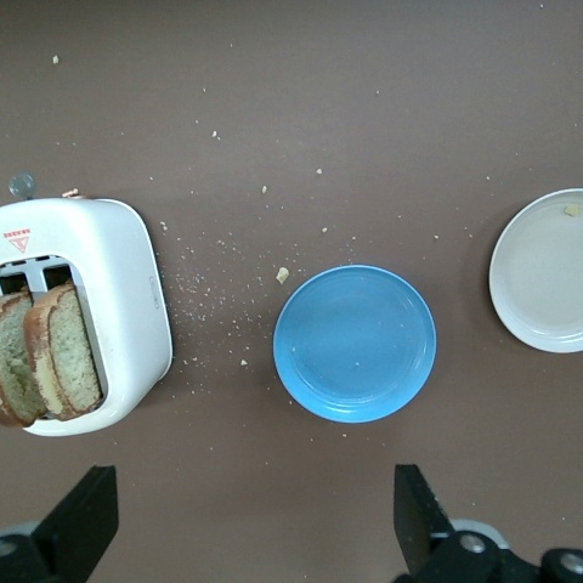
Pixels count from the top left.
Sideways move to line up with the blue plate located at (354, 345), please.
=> 9.4 cm right
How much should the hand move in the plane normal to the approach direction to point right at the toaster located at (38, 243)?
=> 21.1 cm left; 8.7 cm up
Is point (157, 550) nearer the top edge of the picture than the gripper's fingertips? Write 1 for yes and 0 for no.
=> 0
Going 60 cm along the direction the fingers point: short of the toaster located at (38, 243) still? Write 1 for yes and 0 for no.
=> 0
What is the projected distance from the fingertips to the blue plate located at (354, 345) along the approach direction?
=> 42.7 cm
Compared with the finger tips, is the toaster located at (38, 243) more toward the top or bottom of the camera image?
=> top
